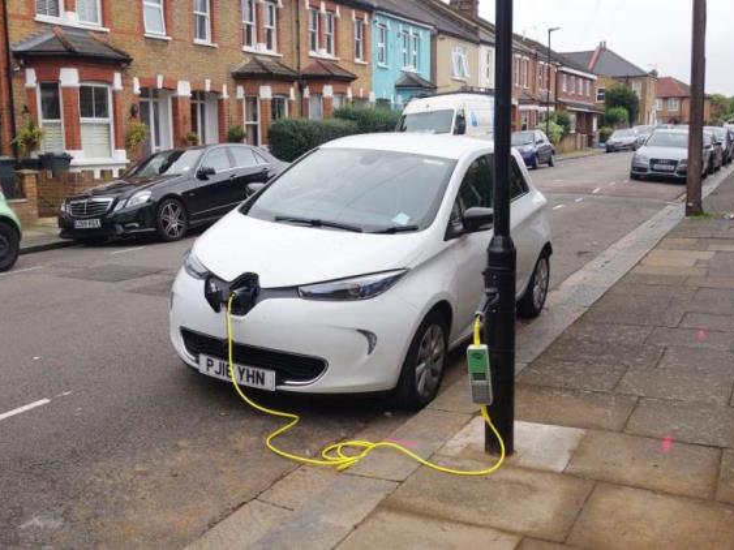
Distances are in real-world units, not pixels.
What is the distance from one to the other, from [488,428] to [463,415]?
73 cm

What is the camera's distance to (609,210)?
19072 millimetres

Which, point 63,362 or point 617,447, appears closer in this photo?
point 617,447

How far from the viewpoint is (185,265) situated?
237 inches

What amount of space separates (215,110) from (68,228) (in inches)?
533

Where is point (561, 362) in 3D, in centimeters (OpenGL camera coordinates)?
(148, -67, -649)

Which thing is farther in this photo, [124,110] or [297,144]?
[297,144]

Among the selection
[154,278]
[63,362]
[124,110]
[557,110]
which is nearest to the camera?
[63,362]

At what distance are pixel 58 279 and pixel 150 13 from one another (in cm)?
1506

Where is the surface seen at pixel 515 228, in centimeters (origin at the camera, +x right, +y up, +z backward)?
(129, 40, -742)

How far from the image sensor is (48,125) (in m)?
20.3

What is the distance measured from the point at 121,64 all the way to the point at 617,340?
17600 mm

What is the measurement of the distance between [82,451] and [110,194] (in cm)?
987

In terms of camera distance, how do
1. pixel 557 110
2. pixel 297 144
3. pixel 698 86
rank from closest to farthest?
pixel 698 86 → pixel 297 144 → pixel 557 110

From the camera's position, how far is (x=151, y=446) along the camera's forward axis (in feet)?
16.6

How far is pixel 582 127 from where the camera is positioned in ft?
251

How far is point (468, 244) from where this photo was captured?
633 centimetres

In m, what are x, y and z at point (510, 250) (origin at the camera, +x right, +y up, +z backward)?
(0.76, 0.13, -4.51)

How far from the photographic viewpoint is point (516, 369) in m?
6.35

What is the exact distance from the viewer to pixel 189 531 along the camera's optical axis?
4.04 meters

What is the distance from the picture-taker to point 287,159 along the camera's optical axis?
27.2m

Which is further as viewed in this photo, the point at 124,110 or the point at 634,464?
the point at 124,110

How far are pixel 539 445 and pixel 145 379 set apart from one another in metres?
3.01
